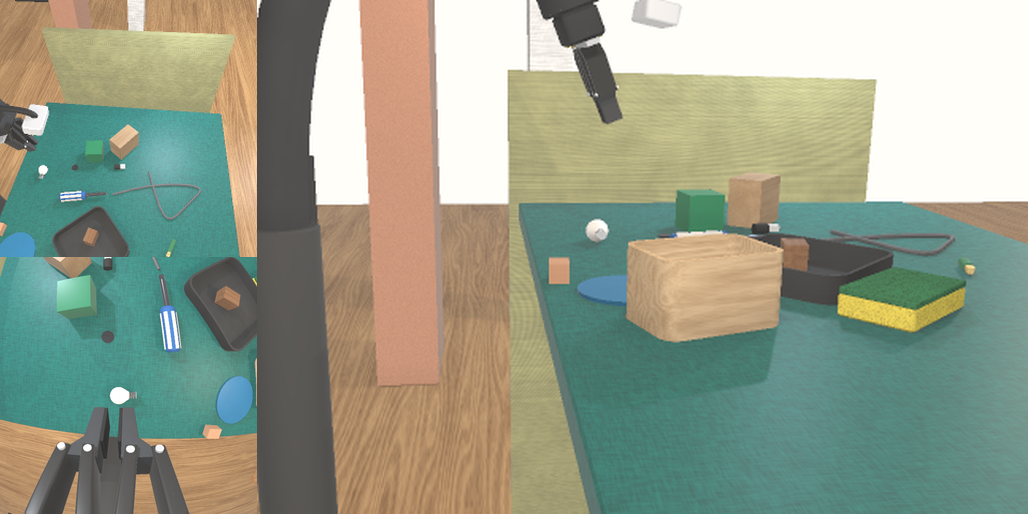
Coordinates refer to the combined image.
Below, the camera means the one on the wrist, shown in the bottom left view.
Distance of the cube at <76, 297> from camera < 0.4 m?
yes
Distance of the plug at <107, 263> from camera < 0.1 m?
no
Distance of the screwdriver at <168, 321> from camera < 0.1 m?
no
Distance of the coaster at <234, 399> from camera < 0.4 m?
yes
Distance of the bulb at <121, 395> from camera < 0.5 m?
yes
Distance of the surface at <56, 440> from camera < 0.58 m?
no
